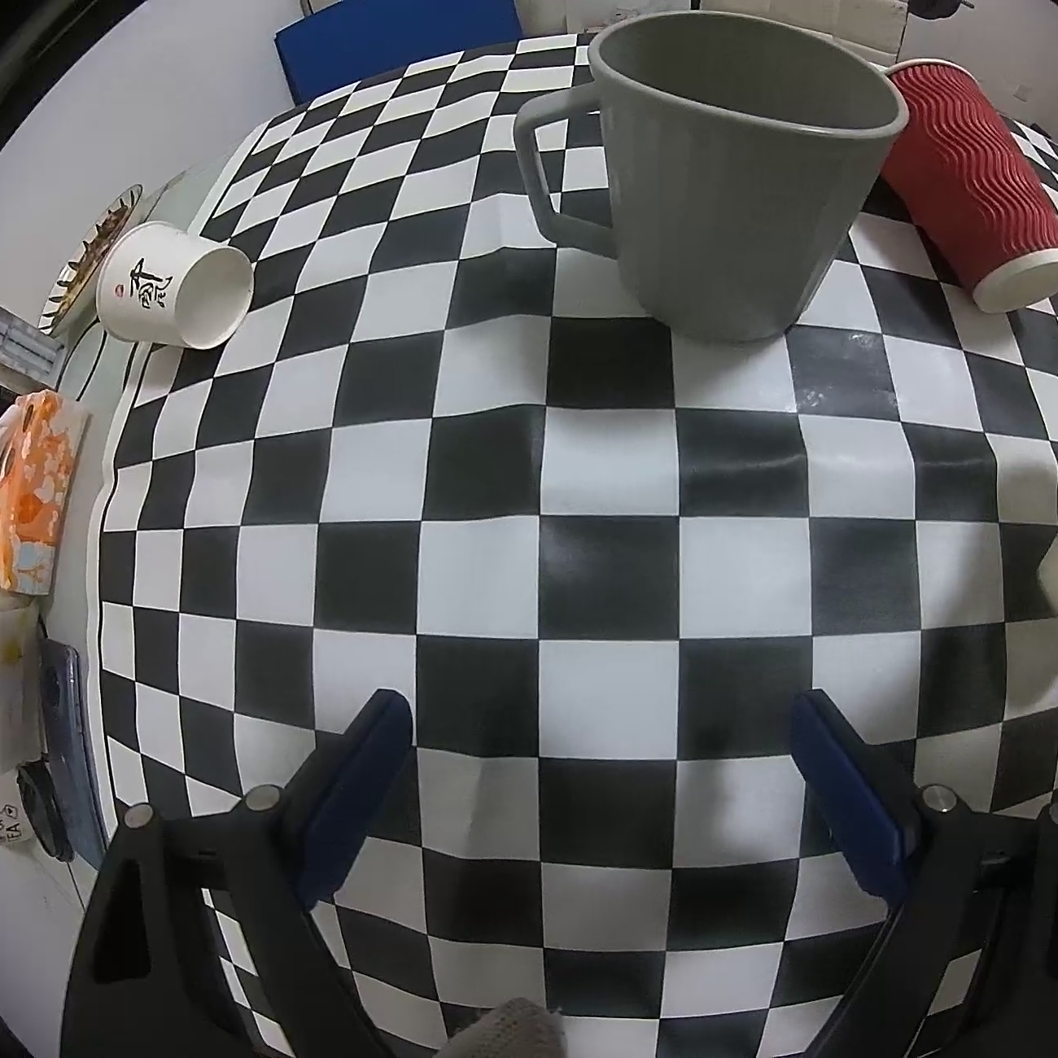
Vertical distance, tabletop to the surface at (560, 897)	0 mm.
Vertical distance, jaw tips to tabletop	25 mm.
